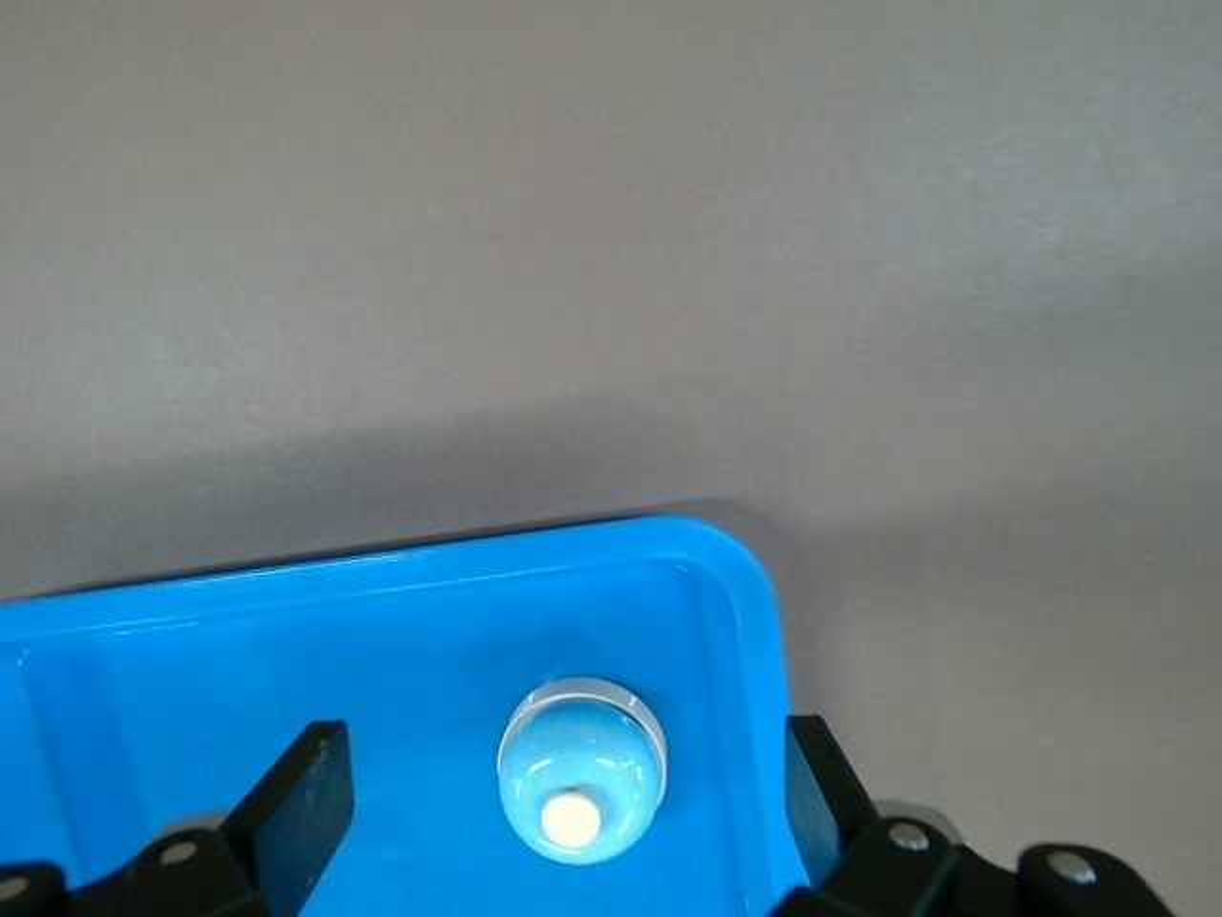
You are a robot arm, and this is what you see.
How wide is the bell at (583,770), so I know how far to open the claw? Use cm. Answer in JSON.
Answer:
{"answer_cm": 6.1}
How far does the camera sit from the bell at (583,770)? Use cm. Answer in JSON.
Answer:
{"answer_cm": 25.1}
